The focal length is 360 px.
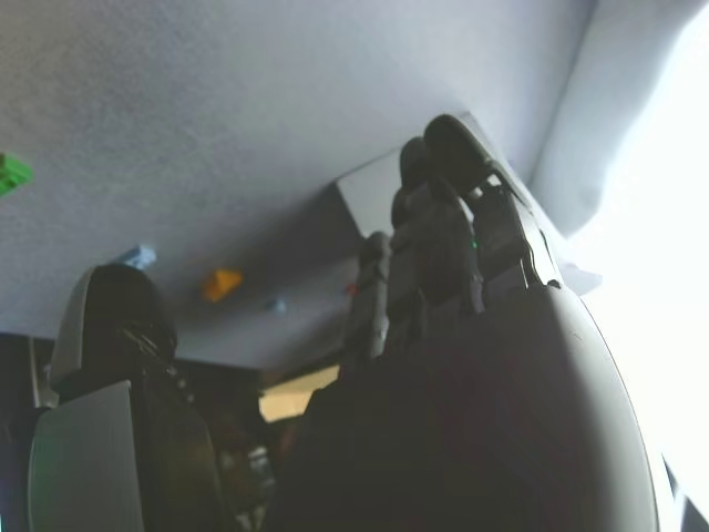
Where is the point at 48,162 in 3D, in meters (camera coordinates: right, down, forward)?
(-0.203, -0.074, 0.219)

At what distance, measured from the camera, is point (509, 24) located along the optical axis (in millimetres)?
277

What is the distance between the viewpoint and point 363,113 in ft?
0.961

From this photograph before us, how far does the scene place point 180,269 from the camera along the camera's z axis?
0.374m

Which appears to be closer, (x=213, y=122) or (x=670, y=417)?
(x=213, y=122)

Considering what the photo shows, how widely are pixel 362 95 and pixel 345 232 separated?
0.186 meters

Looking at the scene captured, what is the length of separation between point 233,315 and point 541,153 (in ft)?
1.546

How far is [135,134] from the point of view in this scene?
0.228 m

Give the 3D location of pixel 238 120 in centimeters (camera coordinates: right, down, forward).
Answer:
(-9.6, -11.2, 25.1)

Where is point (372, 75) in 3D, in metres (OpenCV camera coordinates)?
(-0.005, -0.150, 0.265)

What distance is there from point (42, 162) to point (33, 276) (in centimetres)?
13.2

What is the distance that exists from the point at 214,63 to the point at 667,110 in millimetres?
345

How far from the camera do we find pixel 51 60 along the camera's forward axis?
0.574 feet

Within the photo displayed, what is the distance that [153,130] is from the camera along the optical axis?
23.1 centimetres

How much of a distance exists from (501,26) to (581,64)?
0.120m

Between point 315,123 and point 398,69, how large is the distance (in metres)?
0.073

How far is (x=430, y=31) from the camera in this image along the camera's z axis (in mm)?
254

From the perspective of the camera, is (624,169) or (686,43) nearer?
(686,43)

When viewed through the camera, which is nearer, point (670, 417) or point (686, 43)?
point (686, 43)

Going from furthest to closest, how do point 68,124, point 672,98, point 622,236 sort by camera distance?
point 622,236
point 672,98
point 68,124

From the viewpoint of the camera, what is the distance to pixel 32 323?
13.69 inches

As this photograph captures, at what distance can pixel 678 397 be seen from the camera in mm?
496

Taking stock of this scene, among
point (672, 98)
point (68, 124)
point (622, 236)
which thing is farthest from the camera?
point (622, 236)
